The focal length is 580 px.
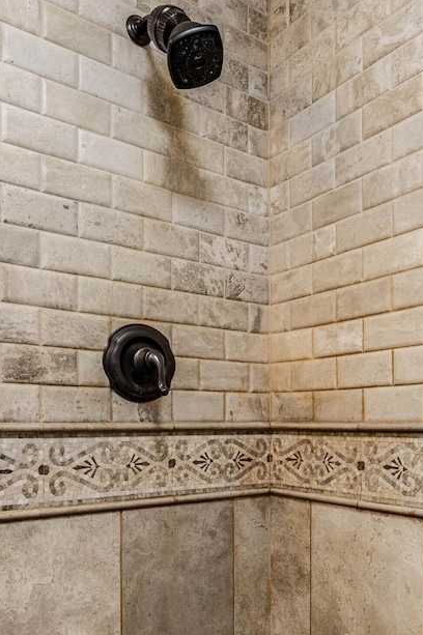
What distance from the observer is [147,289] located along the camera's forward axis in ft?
4.72

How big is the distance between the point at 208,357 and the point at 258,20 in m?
1.03

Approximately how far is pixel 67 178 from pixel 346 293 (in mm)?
718

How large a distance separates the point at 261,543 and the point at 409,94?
1197 millimetres

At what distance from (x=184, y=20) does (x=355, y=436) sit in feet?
3.47

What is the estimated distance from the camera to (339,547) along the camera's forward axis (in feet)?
4.58

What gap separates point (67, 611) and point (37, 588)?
92 mm

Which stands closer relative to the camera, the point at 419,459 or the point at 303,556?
the point at 419,459

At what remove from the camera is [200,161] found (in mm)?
1576

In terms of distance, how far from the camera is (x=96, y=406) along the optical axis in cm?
133

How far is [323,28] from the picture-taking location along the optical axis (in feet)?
5.16

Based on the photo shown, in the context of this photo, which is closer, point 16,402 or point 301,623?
point 16,402

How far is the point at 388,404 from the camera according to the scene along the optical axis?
1305mm

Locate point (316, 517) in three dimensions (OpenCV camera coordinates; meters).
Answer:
(0.27, 0.51, 1.46)

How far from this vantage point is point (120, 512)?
135cm

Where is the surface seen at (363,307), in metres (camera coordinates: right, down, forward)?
(0.37, -0.02, 1.40)

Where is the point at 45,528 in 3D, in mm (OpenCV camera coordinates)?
(-354, 452, 1244)

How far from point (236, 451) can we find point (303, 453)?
0.58 feet

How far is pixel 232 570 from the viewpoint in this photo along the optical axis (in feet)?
4.99

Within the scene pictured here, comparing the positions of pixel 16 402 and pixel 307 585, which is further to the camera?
pixel 307 585

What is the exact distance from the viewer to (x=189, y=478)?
146cm
